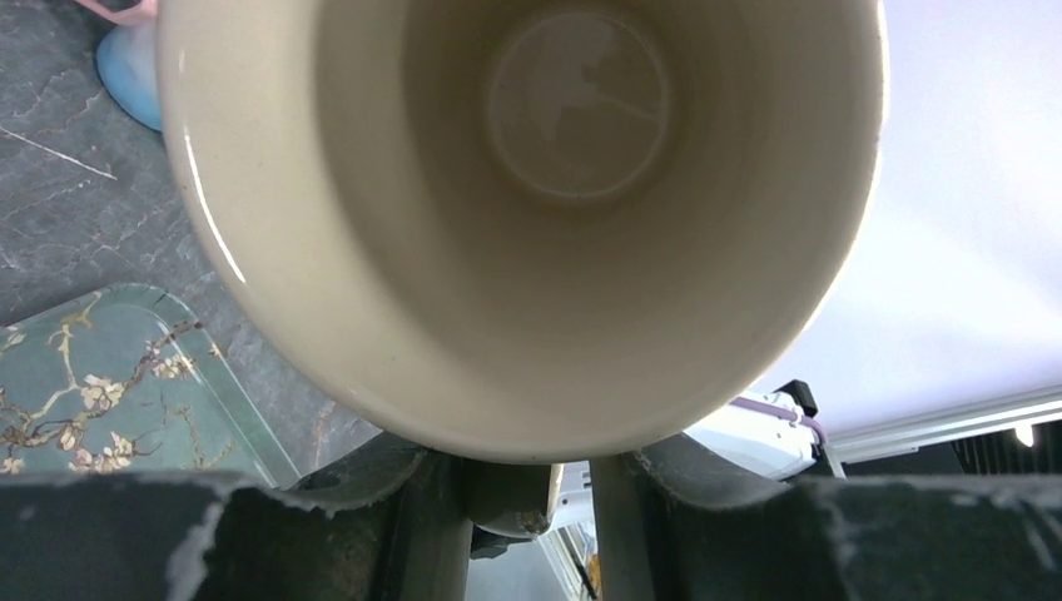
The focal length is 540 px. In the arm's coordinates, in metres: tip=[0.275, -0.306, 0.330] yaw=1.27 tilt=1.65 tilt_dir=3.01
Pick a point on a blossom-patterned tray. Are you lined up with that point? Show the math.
Blossom-patterned tray: at (123, 397)
Where the gripper would land if lowered vertically: left of the image
Error right in the image ≈ 0.029 m
Error up in the image ≈ 0.126 m
Image right, in the arm's axes = (cos(yaw), sin(yaw)) = (cos(1.27), sin(1.27)) = (0.296, 0.955)
Image up, in the arm's axes = (-sin(yaw), cos(yaw)) = (-0.955, 0.296)
Move = error right × image right + error up × image up = 0.029 × (0.296, 0.955) + 0.126 × (-0.955, 0.296) = (-0.112, 0.065) m
Target = tip + move = (0.275, -0.306) + (-0.112, 0.065) = (0.163, -0.241) m
Distance to move = √((-0.112)² + 0.065²) = 0.129 m
Lined up (within 0.02 m)? 0.129 ≥ 0.02, so no
